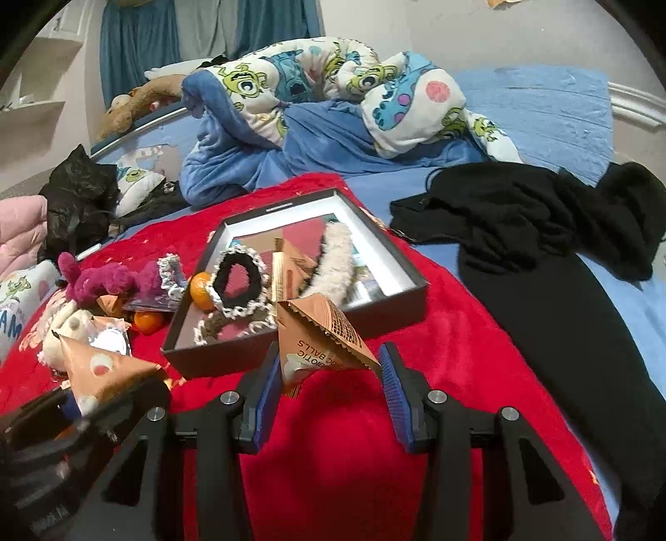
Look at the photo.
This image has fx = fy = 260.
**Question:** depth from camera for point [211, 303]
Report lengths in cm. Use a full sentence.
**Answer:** Looking through the camera, point [211, 303] is about 23.6cm away.

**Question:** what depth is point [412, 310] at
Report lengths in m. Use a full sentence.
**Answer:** From the lens, point [412, 310] is about 0.184m away.

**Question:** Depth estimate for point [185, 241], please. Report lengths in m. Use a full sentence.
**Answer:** The distance from the camera to point [185, 241] is 0.490m.

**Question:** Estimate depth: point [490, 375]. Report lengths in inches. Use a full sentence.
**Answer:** The depth of point [490, 375] is 5.3in.

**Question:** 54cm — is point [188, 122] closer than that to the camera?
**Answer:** no

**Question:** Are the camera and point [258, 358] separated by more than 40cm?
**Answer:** no

